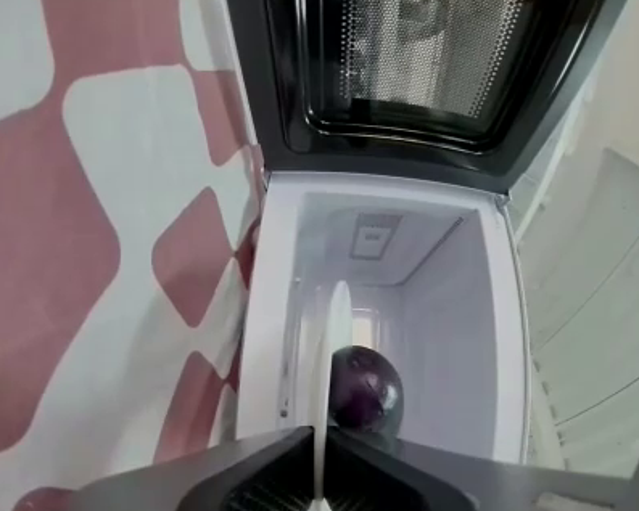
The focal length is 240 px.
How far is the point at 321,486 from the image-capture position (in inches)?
3.09

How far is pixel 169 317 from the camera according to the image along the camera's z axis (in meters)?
0.113

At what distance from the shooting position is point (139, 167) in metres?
0.090

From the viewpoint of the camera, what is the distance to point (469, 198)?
8.62 inches

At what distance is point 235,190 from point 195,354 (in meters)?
0.131

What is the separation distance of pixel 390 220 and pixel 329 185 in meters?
0.113

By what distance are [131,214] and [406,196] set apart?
0.210 m

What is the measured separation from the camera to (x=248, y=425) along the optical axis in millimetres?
140

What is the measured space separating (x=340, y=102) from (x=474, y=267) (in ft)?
0.615

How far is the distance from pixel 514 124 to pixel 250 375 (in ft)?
0.915

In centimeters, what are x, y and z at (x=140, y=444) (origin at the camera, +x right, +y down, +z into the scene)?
(-8.5, 8.3, 7.5)

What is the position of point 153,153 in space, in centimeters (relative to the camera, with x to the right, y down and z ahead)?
(-7.4, -4.9, 9.8)

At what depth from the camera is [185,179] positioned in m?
0.127

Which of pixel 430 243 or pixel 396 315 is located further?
pixel 396 315

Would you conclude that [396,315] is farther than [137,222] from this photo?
Yes

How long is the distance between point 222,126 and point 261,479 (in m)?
0.202

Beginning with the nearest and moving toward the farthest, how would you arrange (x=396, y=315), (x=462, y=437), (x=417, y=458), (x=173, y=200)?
(x=417, y=458) < (x=173, y=200) < (x=462, y=437) < (x=396, y=315)

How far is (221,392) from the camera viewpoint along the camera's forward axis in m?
0.164

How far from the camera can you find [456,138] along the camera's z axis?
0.184m

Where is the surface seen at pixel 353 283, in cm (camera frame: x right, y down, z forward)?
(6.2, 5.0, 44.1)

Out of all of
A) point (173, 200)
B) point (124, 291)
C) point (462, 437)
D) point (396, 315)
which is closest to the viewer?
point (124, 291)

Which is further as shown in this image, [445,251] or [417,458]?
[445,251]

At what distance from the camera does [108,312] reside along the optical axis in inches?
2.90
